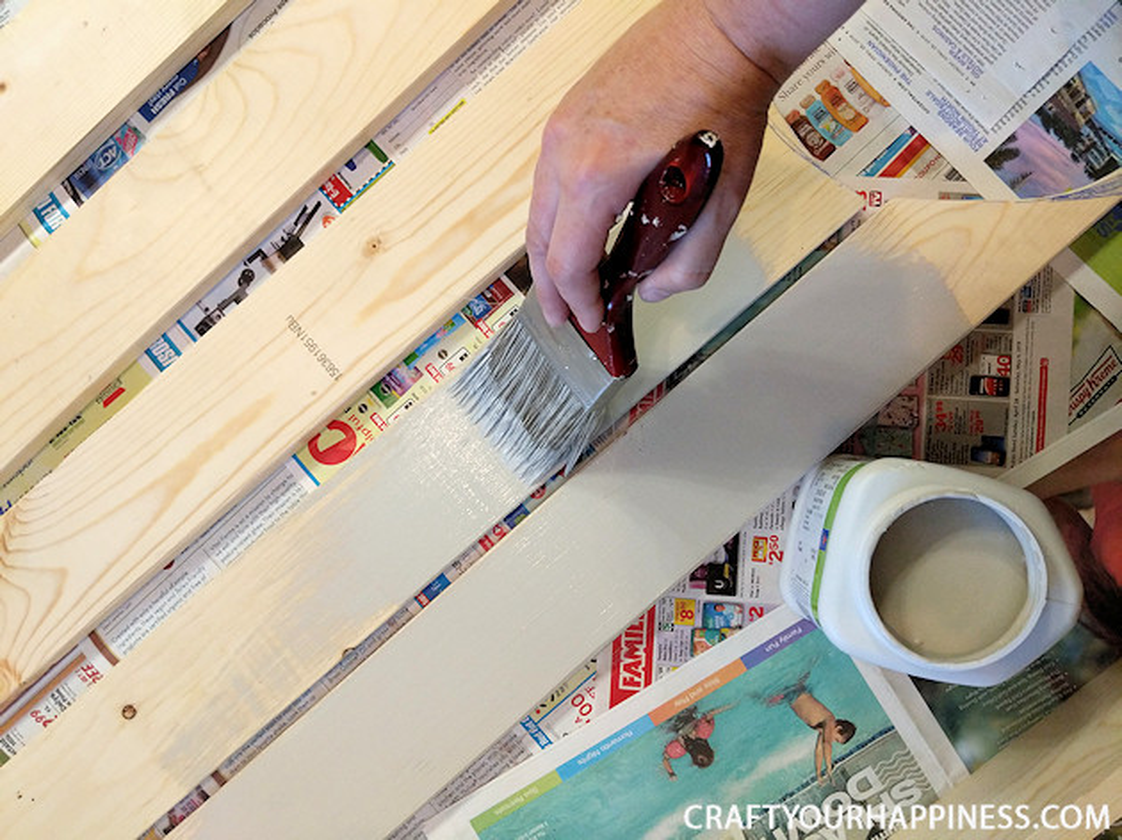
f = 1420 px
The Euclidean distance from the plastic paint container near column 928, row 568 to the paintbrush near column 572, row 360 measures 20.8 cm.
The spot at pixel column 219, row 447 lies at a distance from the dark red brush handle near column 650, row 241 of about 29.3 cm.
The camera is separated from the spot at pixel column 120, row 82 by 77.1 cm.
